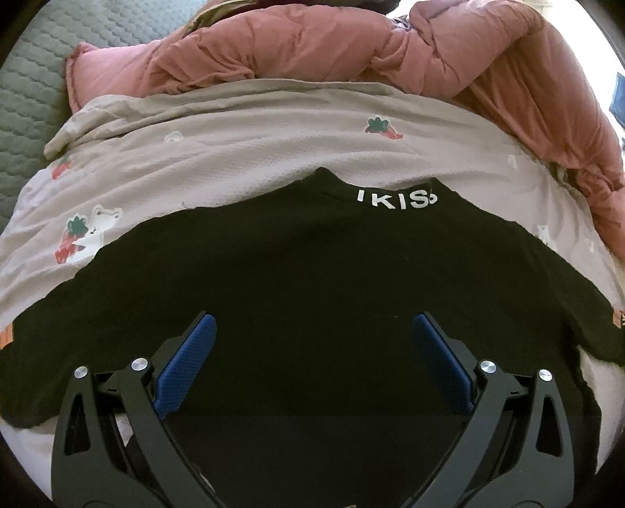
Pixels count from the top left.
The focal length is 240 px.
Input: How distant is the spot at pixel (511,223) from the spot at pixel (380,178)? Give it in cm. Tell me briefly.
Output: 18.1 centimetres
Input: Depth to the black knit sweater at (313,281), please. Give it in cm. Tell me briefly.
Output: Depth: 16.2 centimetres.
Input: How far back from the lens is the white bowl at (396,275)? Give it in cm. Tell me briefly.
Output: This image doesn't seem to have a white bowl in it.
